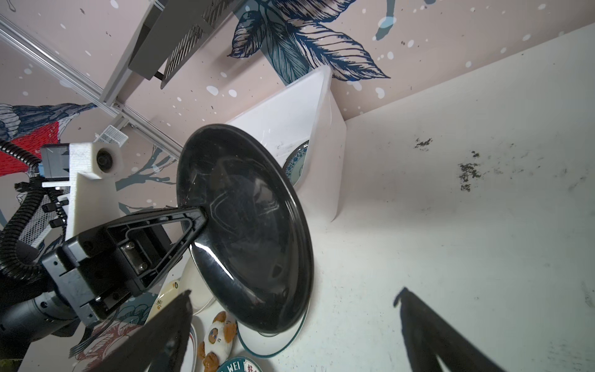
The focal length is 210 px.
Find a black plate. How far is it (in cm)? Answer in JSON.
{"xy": [251, 251], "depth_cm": 17.0}
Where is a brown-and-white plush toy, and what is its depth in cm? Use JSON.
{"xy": [215, 346], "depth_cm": 38.1}
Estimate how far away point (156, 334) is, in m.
0.070
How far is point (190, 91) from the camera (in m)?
0.619
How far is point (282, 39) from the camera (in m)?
0.454
